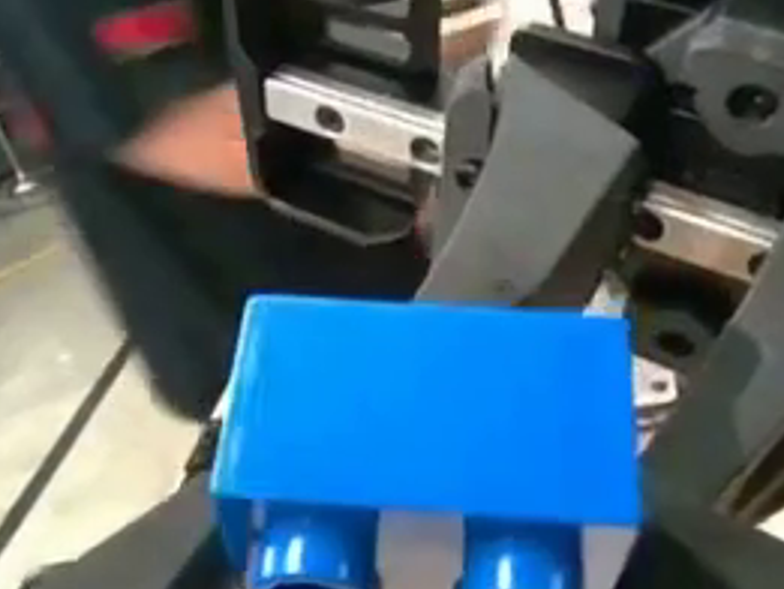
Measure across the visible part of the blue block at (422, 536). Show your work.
Actual size: about 3.3 cm
Endpoints: (221, 526), (629, 547)
Apparent size = sqrt((629 - 221)^2 + (547 - 526)^2) = 409 px
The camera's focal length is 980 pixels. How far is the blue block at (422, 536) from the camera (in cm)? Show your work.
Distance from the camera = focal length * actual size / apparent size = 980 * 3.3 / 409 = 7.9 cm
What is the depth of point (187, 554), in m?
0.083
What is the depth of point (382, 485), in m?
0.076
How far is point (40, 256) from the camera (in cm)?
449.9
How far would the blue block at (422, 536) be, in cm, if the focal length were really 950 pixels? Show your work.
Distance from the camera = focal length * actual size / apparent size = 950 * 3.3 / 409 = 7.7 cm
